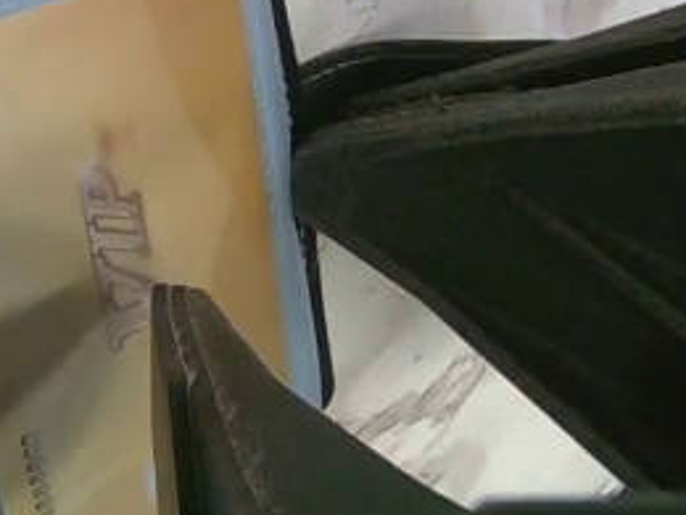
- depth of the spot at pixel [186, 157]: 16 centimeters
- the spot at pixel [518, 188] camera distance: 16 centimeters
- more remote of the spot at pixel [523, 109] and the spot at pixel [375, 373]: the spot at pixel [375, 373]
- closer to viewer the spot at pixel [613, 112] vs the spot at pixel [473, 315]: the spot at pixel [613, 112]
